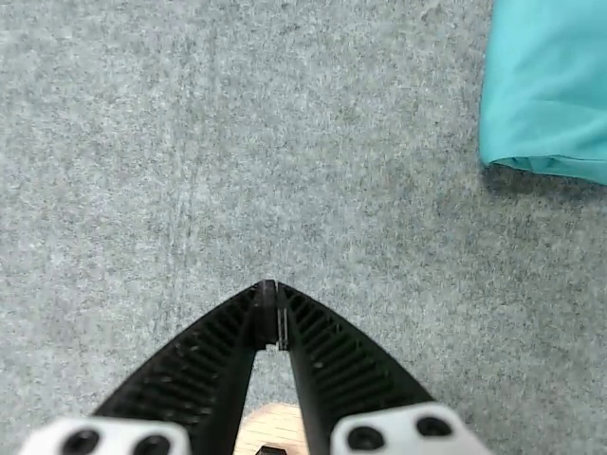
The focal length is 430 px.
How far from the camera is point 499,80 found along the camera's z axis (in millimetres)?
225

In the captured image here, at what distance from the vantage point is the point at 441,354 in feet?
0.80

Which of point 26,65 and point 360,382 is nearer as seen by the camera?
point 360,382

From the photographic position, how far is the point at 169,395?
85mm

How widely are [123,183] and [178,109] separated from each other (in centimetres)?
5.4

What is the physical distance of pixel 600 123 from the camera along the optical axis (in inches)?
8.57

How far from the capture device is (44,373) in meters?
0.25

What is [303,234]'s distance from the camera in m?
0.25

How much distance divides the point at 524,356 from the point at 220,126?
21.6 centimetres

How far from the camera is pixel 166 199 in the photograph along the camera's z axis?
0.25 meters

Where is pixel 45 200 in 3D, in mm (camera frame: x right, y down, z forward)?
(-146, -13, 256)

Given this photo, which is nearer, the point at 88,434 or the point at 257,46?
the point at 88,434

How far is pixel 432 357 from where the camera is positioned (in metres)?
0.24

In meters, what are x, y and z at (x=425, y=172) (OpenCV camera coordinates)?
(0.076, -0.029, 0.247)

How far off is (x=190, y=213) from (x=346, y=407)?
188 millimetres

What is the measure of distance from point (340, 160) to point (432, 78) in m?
0.07

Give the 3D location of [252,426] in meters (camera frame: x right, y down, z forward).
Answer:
(-0.022, 0.117, 0.249)

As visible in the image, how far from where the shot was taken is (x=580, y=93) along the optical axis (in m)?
0.22

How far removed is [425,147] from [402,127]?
17 millimetres

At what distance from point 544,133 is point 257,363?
0.639 ft
